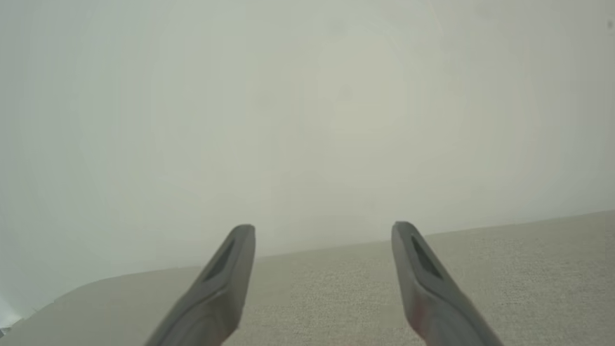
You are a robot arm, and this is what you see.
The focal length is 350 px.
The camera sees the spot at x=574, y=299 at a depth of 0.249 m.
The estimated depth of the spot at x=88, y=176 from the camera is 0.779 m.
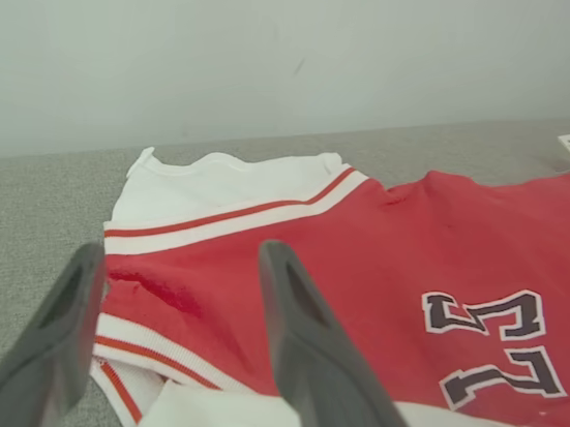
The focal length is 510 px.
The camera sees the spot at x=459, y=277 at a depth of 0.295 m.
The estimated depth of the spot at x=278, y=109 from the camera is 0.585 m.
